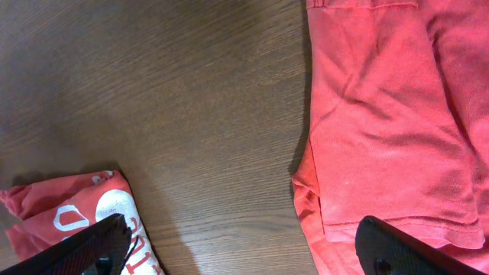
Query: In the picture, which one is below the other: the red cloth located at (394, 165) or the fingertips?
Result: The fingertips.
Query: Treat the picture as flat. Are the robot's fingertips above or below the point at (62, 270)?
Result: Above.
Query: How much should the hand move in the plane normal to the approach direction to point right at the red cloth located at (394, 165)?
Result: Right: 11.8 cm, down: 2.9 cm.
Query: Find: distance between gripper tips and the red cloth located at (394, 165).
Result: 15.3 cm.
